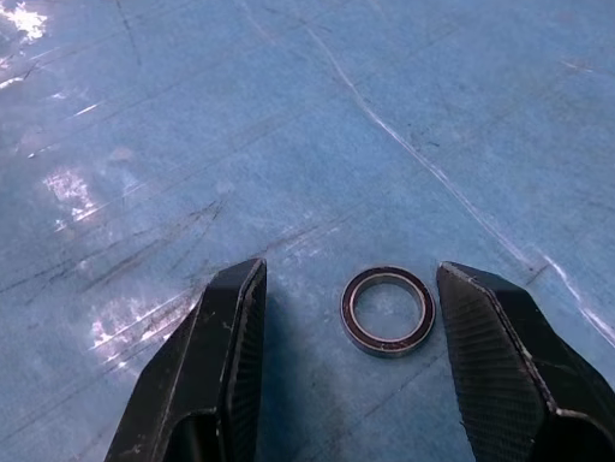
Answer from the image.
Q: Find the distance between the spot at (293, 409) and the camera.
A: About 0.096m
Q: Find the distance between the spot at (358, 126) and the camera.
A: About 0.139m
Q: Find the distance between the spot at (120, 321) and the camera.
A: About 0.108m
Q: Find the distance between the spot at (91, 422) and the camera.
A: About 0.096m
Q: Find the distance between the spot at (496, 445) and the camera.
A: About 0.080m
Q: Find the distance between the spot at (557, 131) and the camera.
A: About 0.135m
